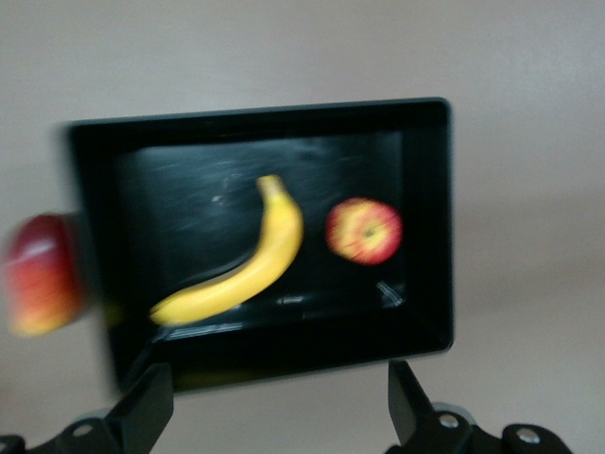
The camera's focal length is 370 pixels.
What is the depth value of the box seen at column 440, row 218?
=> About 35.3 cm.
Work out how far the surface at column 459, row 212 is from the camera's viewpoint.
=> About 43.9 cm.
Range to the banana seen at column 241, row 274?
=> About 37.8 cm.
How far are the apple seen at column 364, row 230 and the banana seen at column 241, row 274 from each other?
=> About 13.3 cm.
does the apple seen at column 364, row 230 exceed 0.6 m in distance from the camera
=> Nope.
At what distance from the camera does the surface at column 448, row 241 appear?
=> About 34.5 cm.
